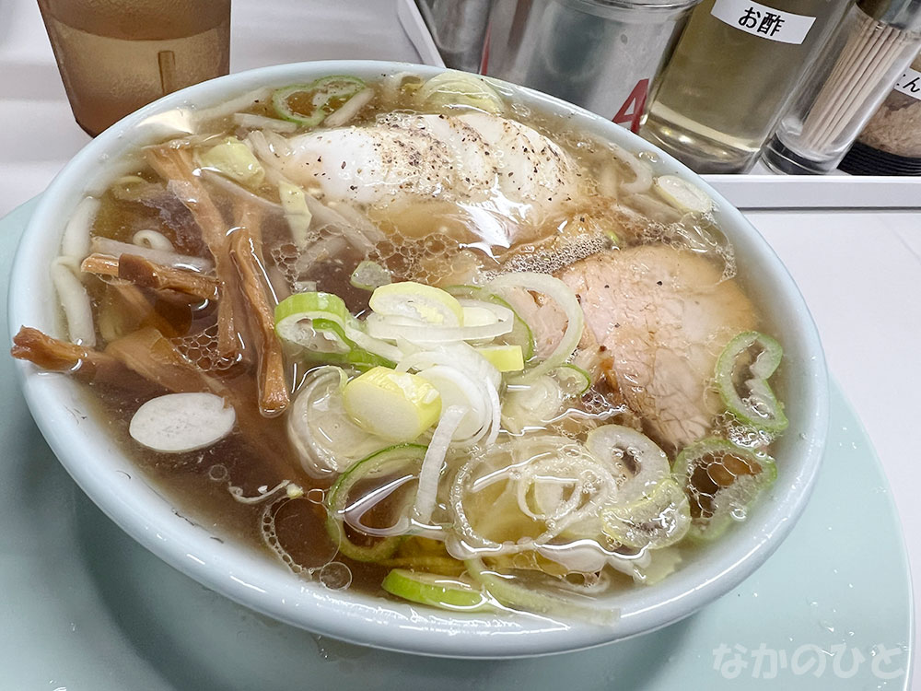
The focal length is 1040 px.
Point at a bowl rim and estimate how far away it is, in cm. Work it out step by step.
Position in the image: (356, 607)
Endpoints: (14, 331), (776, 541)
Size in the image = sqrt((776 - 14)^2 + (541 - 331)^2) = 790 px
Real size ≈ 18.2 cm
Distance from the camera = focal length * real size / size in the image = 1040 * 18.2 / 790 = 24.0 cm
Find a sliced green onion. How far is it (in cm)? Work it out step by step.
Position in the image: (534, 596)
Endpoints: (468, 572), (613, 622)
Size in the image = sqrt((613 - 468)^2 + (622 - 572)^2) = 153 px
Real size ≈ 3.6 cm
Distance from the camera = focal length * real size / size in the image = 1040 * 3.6 / 153 = 24.5 cm
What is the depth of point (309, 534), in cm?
25.3
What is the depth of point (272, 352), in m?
0.28
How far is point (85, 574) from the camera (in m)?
0.27
